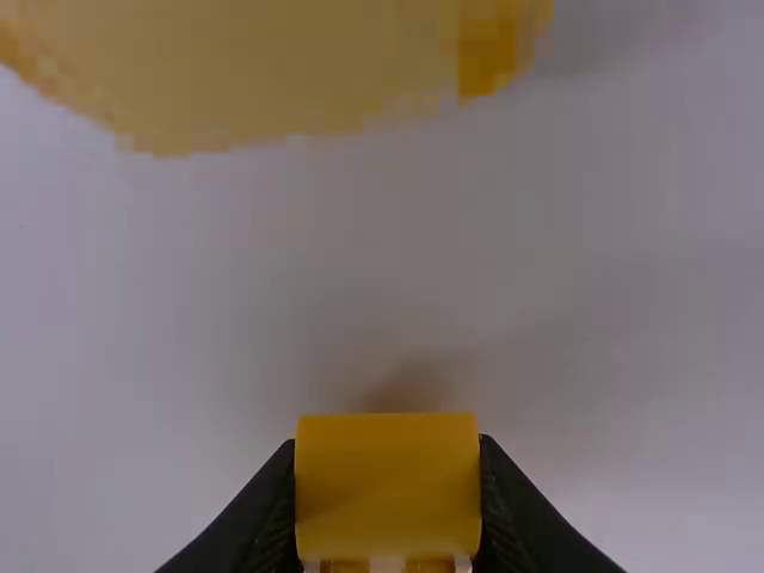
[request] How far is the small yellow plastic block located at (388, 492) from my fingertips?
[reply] 0.7 in
